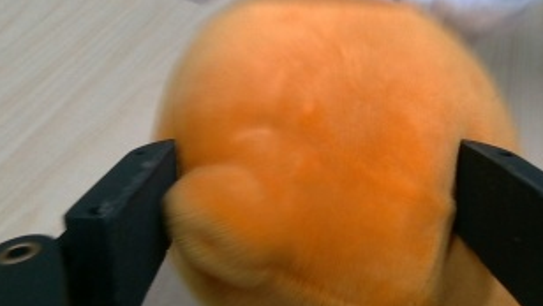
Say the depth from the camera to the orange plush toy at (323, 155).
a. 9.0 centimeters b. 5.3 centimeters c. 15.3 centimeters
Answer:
a. 9.0 centimeters
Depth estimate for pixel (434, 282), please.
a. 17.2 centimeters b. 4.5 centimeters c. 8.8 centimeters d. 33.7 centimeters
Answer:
c. 8.8 centimeters
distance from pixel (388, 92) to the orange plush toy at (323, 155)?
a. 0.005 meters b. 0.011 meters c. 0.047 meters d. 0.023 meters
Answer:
d. 0.023 meters
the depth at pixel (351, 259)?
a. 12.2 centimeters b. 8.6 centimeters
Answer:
b. 8.6 centimeters
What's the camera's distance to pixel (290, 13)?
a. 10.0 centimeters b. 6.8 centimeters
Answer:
a. 10.0 centimeters
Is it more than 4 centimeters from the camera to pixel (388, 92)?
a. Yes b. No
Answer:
a. Yes
